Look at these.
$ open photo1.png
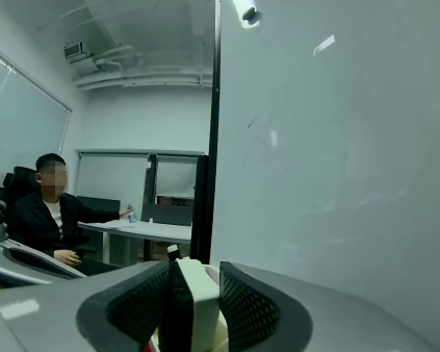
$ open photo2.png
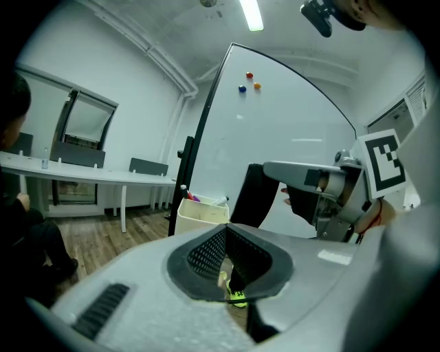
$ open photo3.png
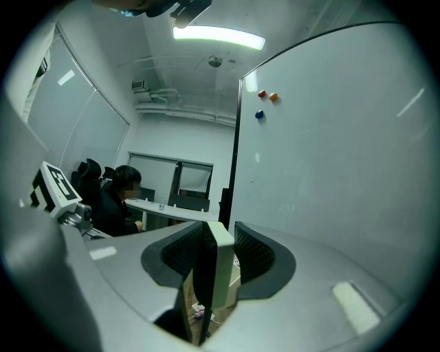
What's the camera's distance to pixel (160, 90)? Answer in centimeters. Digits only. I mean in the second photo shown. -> 154.4
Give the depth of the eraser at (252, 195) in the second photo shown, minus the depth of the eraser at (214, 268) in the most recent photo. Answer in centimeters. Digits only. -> 8.0
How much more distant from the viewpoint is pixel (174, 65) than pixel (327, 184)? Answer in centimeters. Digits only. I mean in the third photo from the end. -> 183.7
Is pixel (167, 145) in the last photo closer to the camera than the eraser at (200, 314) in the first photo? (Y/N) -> N
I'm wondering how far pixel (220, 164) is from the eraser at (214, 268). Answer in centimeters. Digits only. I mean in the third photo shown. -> 222.4
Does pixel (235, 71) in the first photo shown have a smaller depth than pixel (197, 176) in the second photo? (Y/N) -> Y
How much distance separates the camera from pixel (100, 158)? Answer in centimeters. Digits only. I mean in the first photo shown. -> 207.5
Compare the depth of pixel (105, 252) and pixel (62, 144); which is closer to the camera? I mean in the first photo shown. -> pixel (105, 252)
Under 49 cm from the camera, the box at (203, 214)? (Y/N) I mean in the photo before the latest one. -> Y
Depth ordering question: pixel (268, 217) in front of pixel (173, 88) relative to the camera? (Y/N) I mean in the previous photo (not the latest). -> Y
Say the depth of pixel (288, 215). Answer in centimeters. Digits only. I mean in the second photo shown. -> 35.0
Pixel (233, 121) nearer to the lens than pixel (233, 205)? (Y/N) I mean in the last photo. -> N
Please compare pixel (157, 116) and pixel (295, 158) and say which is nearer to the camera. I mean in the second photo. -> pixel (295, 158)
